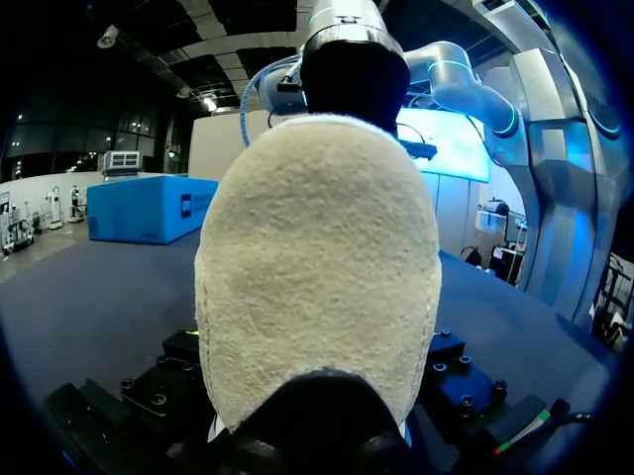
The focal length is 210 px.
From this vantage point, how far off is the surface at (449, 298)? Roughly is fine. 22 cm.
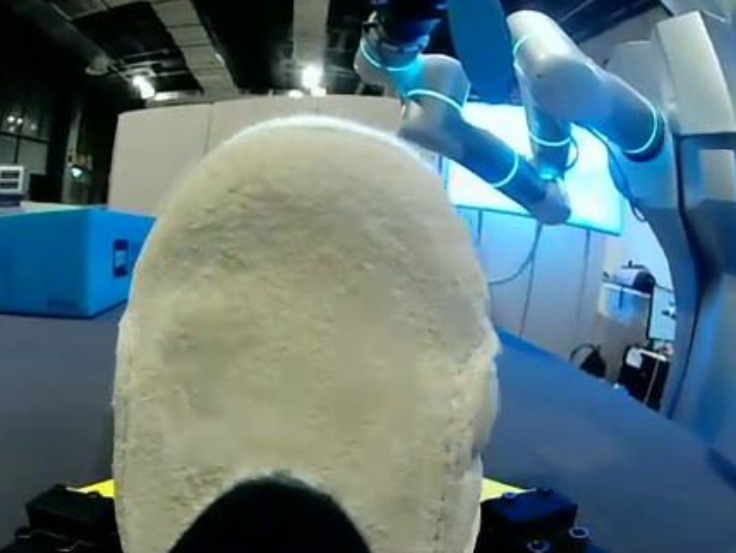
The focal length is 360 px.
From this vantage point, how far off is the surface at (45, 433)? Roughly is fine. 12 cm.
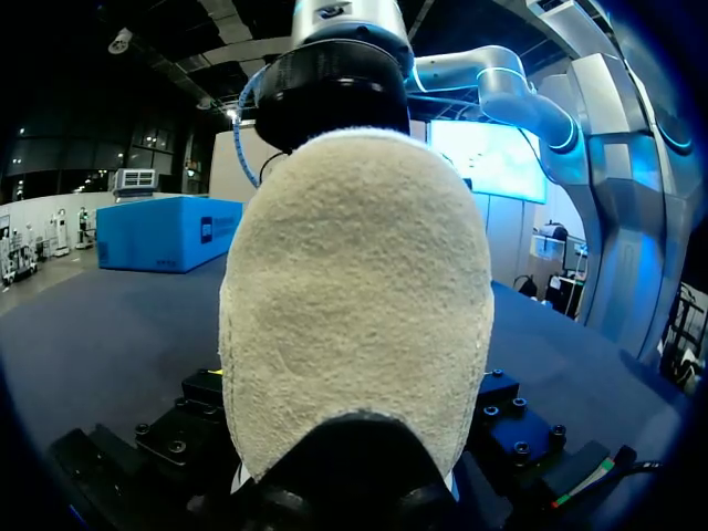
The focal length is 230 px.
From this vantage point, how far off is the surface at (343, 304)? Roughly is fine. 4 cm.
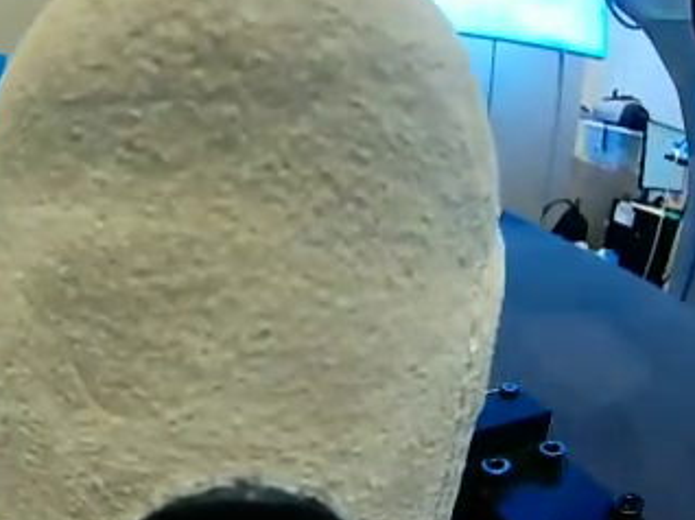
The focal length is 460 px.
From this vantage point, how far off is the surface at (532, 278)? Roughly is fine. 33 cm.
